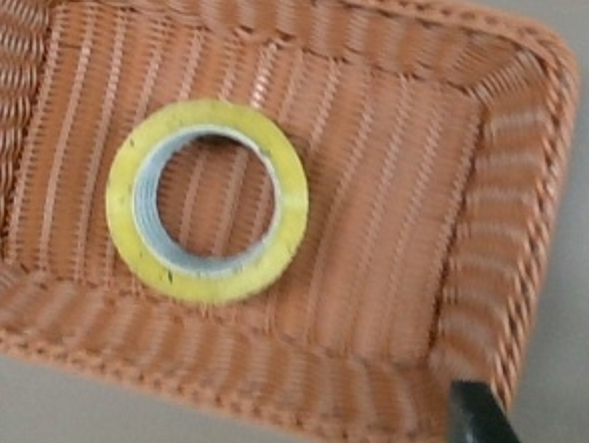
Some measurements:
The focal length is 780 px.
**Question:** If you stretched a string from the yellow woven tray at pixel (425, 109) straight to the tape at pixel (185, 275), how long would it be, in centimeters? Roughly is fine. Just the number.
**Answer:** 18

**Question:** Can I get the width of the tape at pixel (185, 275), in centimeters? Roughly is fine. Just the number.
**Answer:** 11

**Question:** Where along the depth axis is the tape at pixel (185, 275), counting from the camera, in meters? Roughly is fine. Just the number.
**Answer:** 0.44

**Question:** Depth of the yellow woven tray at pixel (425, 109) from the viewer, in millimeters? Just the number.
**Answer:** 475

